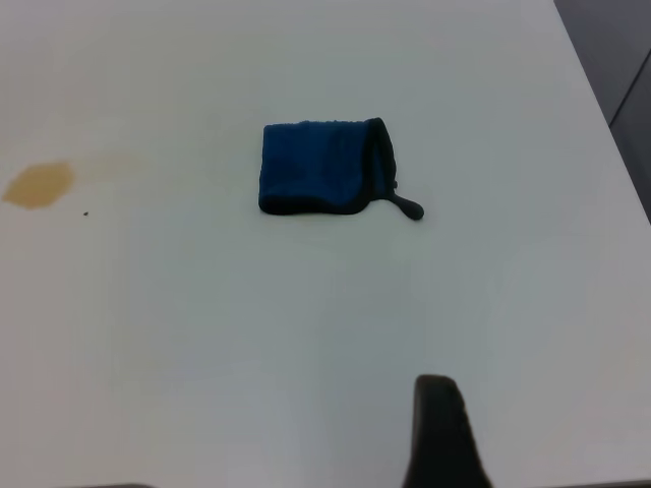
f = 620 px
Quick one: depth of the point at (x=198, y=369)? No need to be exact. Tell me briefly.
The depth is 48cm.
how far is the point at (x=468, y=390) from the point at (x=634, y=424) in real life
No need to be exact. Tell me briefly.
Estimated: 12cm.
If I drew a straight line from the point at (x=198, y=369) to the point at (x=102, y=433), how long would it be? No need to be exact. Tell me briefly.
I'd say 8cm.
